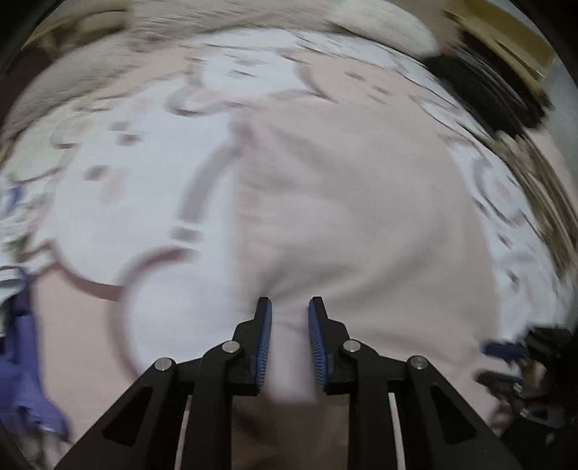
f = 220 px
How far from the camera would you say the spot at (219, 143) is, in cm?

18.8

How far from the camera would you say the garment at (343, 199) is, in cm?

16.9

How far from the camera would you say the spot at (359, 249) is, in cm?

15.3

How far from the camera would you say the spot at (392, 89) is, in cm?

27.5

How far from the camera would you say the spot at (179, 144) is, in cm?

18.6

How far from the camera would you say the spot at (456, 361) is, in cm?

11.8

